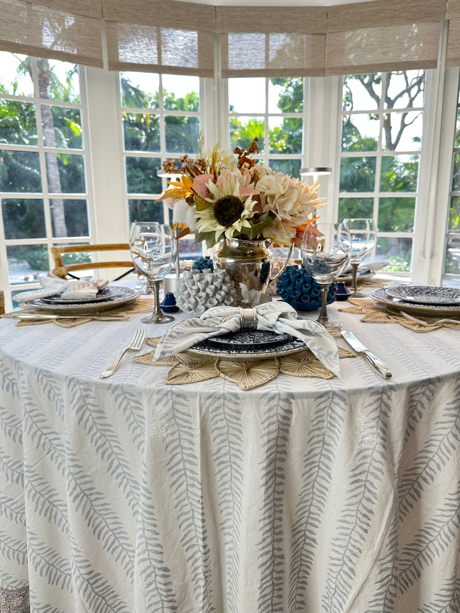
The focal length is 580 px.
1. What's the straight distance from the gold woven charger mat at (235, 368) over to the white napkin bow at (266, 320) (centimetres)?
~12 centimetres
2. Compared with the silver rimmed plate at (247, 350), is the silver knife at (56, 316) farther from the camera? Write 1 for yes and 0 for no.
1
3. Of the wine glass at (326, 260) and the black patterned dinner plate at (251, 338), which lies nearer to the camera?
The black patterned dinner plate
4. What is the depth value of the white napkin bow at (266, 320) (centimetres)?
~106 centimetres
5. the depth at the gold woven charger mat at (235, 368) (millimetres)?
~990 millimetres
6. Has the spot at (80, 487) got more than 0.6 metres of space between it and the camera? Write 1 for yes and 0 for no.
1
